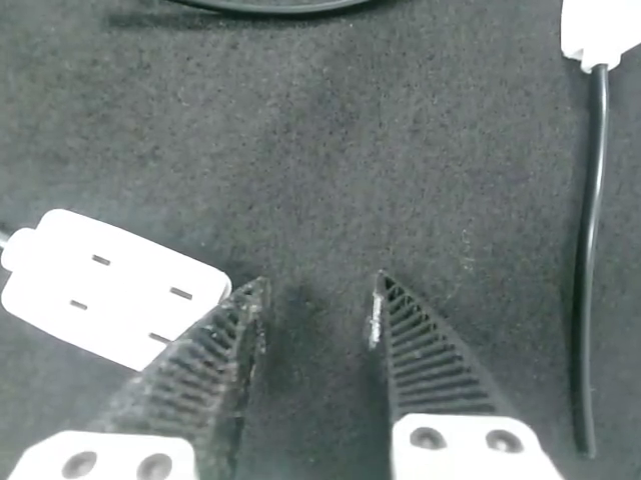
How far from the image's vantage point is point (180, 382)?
8.9cm

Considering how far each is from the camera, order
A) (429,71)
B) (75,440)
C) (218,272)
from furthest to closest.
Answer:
(429,71) → (218,272) → (75,440)

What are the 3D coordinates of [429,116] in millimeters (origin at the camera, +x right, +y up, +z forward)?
(38, 39, 153)

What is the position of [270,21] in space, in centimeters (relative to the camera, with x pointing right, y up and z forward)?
(-1.4, 6.9, 14.8)

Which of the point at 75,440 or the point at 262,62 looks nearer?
the point at 75,440

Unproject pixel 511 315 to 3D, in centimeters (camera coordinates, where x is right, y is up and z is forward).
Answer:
(6.4, -2.7, 14.8)

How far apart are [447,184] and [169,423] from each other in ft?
0.363

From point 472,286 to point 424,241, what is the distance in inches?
0.84

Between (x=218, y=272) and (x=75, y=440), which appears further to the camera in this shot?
(x=218, y=272)

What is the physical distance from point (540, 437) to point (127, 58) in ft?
0.571

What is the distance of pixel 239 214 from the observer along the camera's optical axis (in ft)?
0.454

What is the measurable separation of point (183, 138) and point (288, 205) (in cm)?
3.8

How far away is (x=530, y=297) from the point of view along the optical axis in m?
0.150

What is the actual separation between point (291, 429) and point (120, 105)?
4.27 inches

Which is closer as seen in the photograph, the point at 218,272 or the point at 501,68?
the point at 218,272

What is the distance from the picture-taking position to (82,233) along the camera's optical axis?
120 millimetres

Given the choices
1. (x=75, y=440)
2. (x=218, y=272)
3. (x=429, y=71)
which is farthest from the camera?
(x=429, y=71)

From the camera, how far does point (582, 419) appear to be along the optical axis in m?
0.145

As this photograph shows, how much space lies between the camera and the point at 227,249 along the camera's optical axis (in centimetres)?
13.7

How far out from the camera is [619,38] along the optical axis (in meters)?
0.149

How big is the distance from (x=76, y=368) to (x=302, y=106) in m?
0.102

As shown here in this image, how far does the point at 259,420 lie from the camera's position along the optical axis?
13.2 centimetres

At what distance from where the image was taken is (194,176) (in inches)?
5.42
